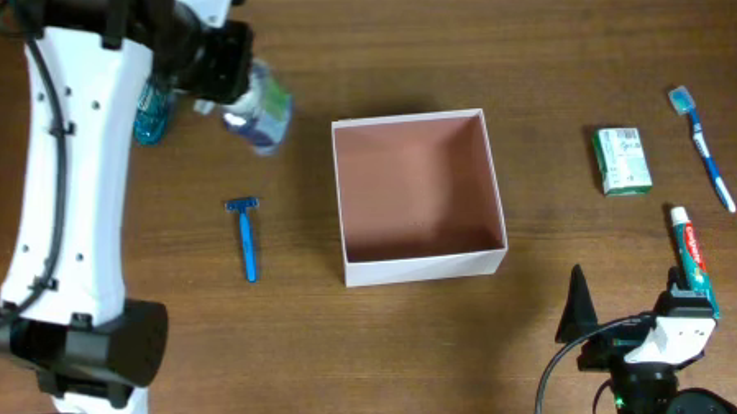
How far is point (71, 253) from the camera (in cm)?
45.8
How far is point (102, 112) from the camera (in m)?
0.450
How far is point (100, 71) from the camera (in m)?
0.445
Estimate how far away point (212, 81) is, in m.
0.613
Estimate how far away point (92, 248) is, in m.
0.461
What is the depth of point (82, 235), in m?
0.457
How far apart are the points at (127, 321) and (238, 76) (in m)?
0.220
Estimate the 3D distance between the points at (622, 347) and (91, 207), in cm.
49.5
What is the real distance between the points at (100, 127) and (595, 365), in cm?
52.5
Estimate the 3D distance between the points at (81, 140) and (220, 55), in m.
0.191
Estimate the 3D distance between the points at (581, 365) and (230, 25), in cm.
46.5
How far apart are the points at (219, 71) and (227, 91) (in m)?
0.018
